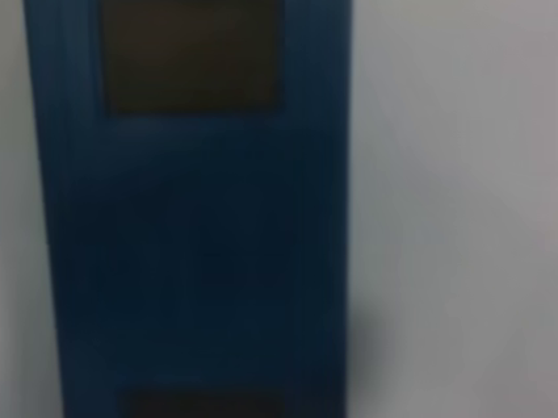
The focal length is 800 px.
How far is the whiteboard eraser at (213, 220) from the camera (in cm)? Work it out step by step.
Real span: about 4.9 cm
Edge pixels: (46, 220), (347, 220)
Apparent span = 347 - 46 = 301 px
Depth = focal length * real span / apparent span = 800 * 4.9 / 301 = 13.0 cm
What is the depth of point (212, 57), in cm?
12.3
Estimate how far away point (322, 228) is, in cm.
12.7
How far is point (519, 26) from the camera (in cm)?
13.3
